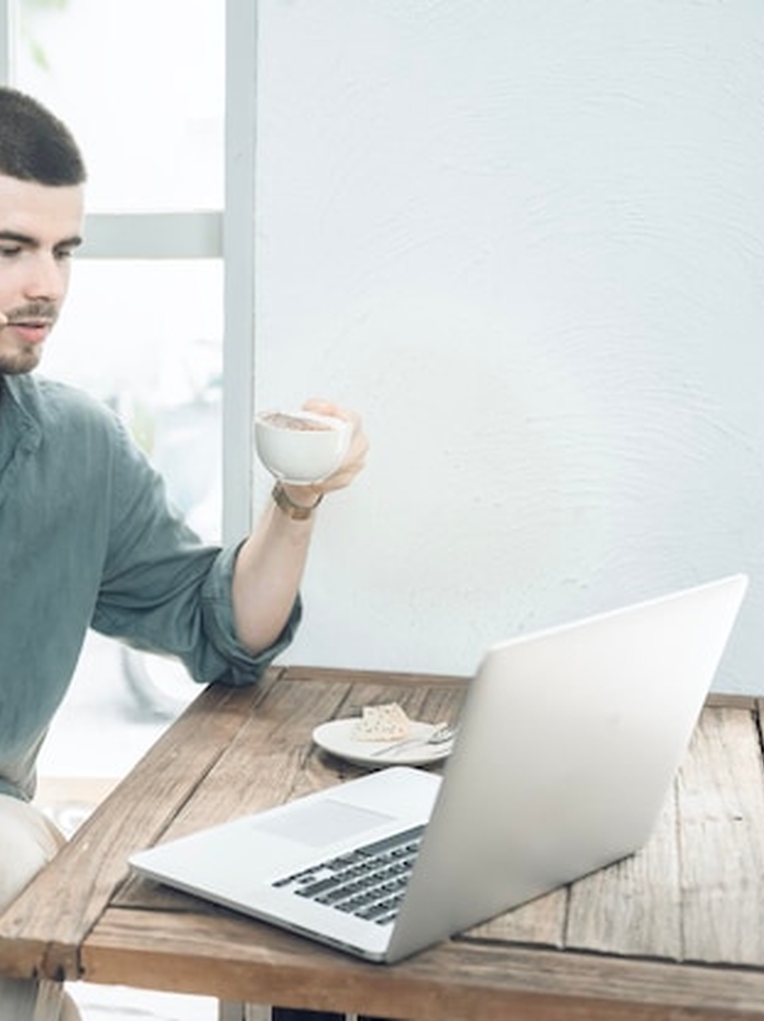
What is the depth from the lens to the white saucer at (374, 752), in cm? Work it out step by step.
Opposite edges: (311, 736), (453, 747)
Physical size across the view ~ 13.2 cm
Apparent size = sqrt((453 - 311)**2 + (747 - 736)**2) = 142 px
Focal length ~ 1670 px
Depth = focal length * physical size / apparent size = 1670 * 13.2 / 142 = 155.2 cm
